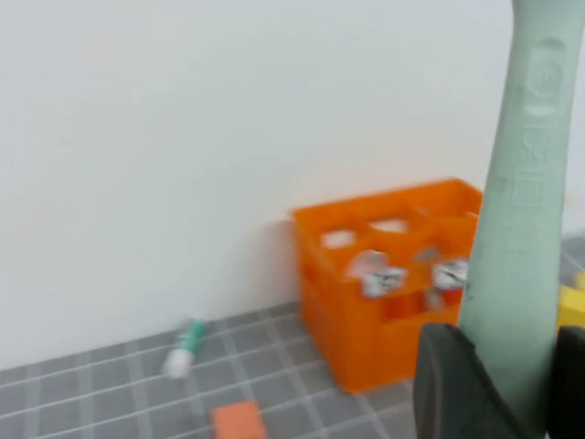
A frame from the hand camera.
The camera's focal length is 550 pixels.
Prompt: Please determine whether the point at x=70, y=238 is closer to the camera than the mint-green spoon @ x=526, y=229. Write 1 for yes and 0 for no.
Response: 0

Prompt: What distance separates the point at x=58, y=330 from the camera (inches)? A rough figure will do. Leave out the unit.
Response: 22

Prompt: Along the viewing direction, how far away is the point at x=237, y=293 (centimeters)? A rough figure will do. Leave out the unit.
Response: 61

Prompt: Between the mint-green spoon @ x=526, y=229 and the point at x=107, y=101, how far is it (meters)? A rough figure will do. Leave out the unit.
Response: 0.43

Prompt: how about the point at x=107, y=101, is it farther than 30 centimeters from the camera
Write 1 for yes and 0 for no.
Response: 1

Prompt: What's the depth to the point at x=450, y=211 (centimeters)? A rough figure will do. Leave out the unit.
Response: 59

